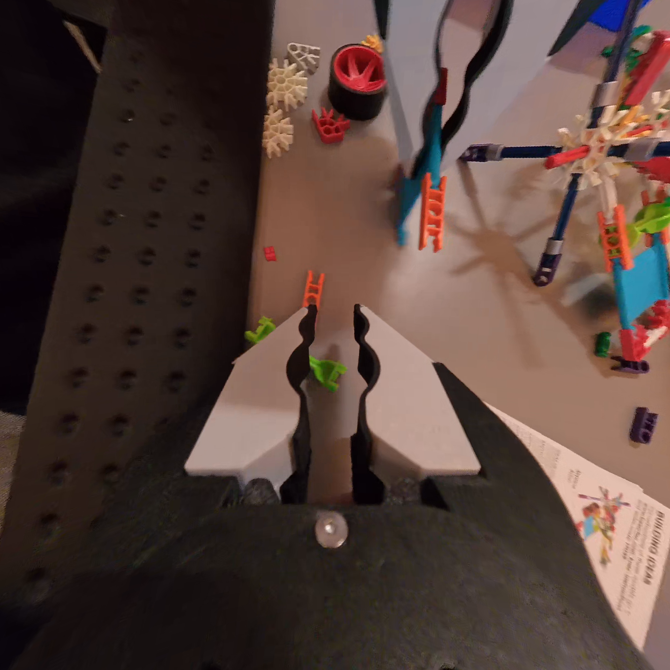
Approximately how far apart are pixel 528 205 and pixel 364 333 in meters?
0.193

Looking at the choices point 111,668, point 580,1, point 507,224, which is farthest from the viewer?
point 507,224

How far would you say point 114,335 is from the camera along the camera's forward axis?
0.466 feet

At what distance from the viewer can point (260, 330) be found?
161 mm

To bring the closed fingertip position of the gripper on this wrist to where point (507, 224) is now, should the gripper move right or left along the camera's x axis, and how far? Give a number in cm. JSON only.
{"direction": "right", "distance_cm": 12.7}

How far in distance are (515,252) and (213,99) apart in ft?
0.738

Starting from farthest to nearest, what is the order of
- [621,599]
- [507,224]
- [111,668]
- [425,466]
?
[507,224], [621,599], [425,466], [111,668]

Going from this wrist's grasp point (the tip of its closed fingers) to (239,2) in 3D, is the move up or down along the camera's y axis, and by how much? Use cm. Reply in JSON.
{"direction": "up", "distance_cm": 20.7}

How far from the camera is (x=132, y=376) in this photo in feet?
0.458

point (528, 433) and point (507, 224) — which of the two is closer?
point (528, 433)

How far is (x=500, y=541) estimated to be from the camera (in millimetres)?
48

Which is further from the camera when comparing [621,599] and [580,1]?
[621,599]

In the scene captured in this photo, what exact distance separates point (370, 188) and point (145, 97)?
0.146 metres

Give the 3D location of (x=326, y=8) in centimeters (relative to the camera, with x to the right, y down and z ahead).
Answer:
(-0.6, -25.7, 22.1)

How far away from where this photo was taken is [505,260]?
0.663ft

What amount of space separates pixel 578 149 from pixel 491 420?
164 millimetres

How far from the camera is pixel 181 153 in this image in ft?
0.536

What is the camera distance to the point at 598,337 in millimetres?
198

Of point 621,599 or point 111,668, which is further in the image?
point 621,599

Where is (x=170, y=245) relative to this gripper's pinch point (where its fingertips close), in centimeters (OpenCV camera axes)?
(-9.0, -3.4, 0.1)

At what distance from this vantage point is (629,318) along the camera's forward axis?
0.178m

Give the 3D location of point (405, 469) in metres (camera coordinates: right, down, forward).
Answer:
(0.016, 0.031, 0.065)

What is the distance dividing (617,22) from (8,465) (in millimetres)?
1503

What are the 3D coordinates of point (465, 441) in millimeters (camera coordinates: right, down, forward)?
(32, 26, 69)

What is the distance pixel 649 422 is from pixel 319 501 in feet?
0.728

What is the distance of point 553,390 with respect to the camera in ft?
0.618

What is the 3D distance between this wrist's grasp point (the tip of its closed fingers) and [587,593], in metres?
0.128
